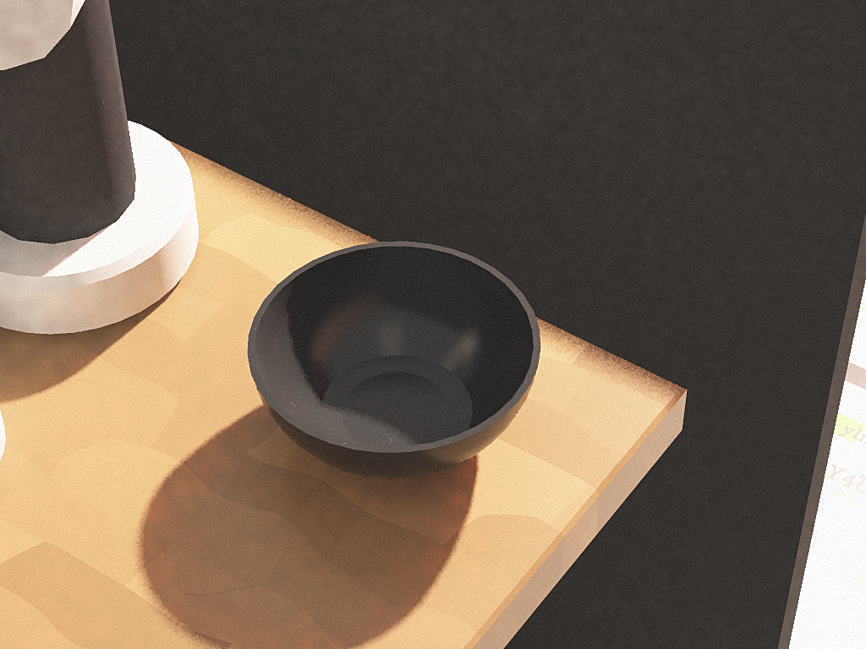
1. I want to know how far the surface at (502, 346) is from the bowl @ (394, 357). No need to be exact.
Measured point to point, the surface at (502, 346) and the bowl @ (394, 357) are 5 cm apart.
2. Which of the two, the bowl @ (394, 357) or the surface at (488, 139), is further from the camera?
Measured from the camera, the farther of the bowl @ (394, 357) and the surface at (488, 139) is the surface at (488, 139).
3. the camera and the surface at (703, 180) less than 51 cm apart?
no
4. So how far away from us is the surface at (638, 624) in this picture? No need to be exact.
The estimated depth of the surface at (638, 624) from the camera is 124 cm.
